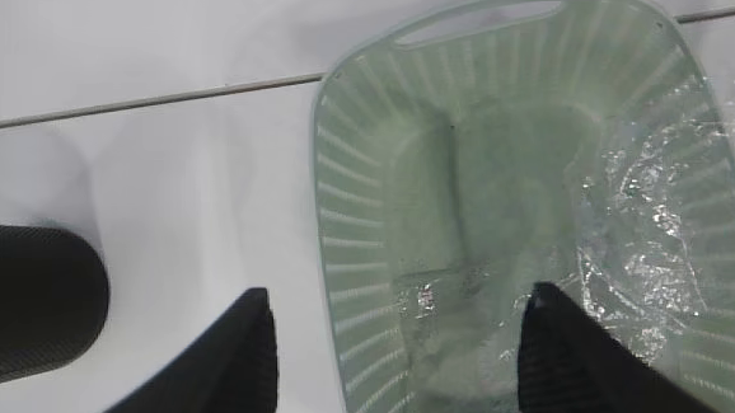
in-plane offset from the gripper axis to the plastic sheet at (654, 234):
right 12.3 centimeters, down 7.4 centimeters
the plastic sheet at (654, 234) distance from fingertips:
20.9 centimeters
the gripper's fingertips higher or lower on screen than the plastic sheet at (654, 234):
lower
